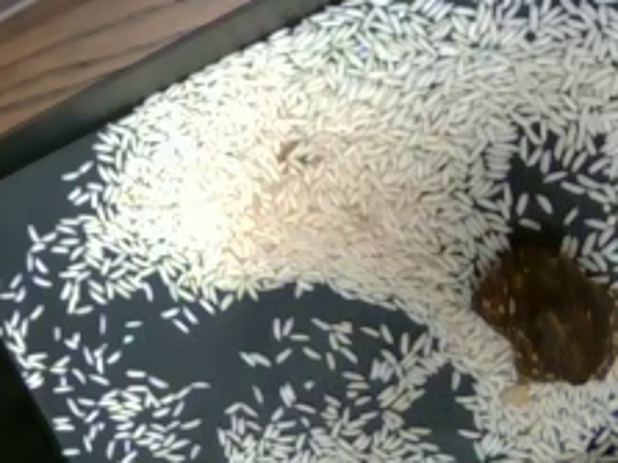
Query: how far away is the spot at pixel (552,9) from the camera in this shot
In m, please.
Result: 0.256 m
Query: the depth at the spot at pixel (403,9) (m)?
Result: 0.258 m
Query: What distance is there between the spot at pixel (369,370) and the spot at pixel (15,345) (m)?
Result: 0.116 m
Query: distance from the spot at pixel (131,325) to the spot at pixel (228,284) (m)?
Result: 0.035 m
